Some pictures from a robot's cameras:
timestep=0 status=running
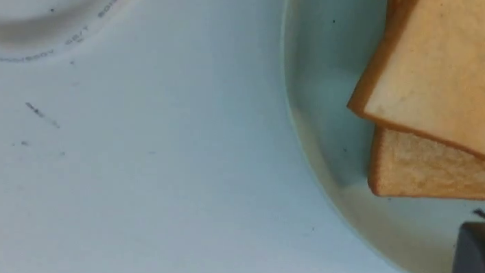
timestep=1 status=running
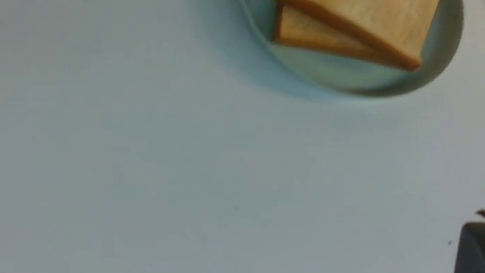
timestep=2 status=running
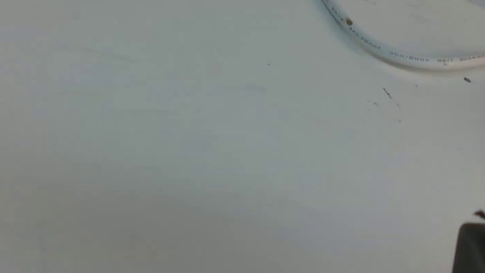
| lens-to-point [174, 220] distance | 0.220 m. |
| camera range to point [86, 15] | 0.270 m. |
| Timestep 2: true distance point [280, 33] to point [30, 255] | 0.167 m. |
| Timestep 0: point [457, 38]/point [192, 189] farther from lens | Point [192, 189]. |
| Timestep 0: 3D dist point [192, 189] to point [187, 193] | 0.003 m. |
